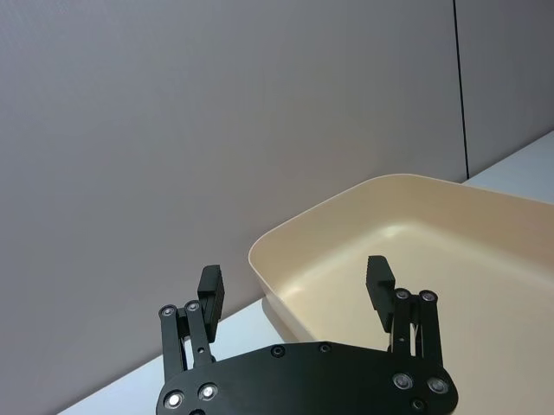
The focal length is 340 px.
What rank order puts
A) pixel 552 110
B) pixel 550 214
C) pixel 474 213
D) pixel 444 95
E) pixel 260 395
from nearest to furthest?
pixel 260 395, pixel 550 214, pixel 474 213, pixel 444 95, pixel 552 110

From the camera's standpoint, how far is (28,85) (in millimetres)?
261

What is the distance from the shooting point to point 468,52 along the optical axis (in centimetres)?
48.6

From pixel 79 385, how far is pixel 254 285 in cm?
21.3

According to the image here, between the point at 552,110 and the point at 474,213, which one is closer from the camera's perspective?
the point at 474,213

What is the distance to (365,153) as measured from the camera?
0.450 meters

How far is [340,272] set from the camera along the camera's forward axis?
0.405 m

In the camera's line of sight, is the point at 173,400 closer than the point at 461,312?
Yes

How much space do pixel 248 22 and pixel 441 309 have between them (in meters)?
0.334

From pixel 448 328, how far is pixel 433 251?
0.397ft

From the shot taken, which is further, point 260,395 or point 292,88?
point 292,88

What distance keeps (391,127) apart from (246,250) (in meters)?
0.254

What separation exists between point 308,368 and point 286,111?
12.08 inches

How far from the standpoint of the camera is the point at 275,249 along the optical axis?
40.2 cm

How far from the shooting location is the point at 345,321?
1.106 ft

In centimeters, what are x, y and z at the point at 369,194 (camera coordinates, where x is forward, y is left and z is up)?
(45.5, -12.4, 1.9)

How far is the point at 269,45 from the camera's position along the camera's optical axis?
1.127 ft

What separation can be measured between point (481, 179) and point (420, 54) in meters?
0.222

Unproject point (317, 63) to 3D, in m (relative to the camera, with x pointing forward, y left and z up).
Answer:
(0.376, -0.045, 0.161)

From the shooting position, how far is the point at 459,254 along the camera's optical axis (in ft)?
1.289

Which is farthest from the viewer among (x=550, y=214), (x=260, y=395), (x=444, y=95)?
(x=444, y=95)

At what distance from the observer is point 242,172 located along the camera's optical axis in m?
0.373

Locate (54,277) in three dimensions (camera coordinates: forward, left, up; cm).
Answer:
(31.3, 20.5, -6.3)
